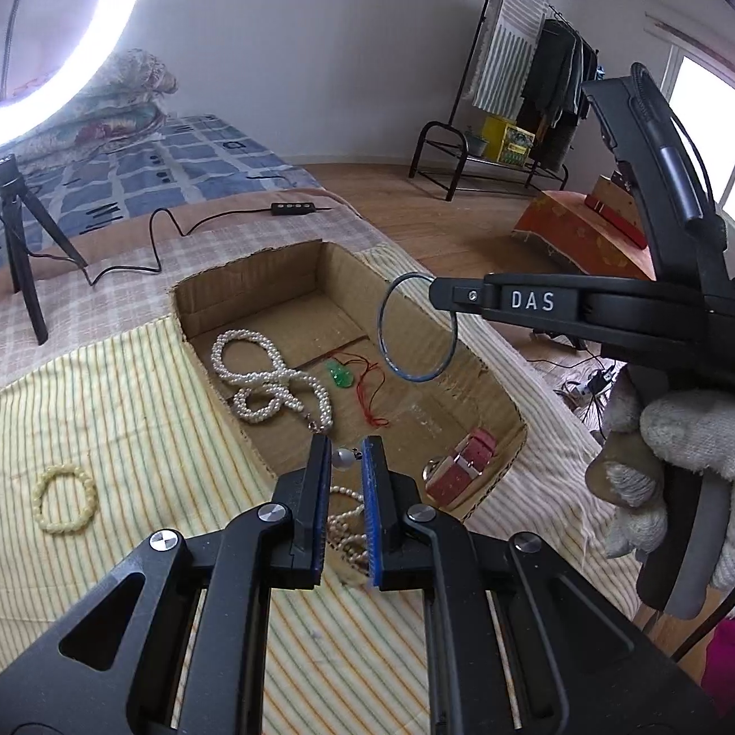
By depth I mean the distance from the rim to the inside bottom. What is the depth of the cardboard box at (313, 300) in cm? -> 5.5
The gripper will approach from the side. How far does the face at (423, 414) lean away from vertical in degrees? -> 89
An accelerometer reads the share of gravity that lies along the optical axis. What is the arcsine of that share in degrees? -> 48
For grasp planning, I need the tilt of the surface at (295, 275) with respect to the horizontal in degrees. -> 78
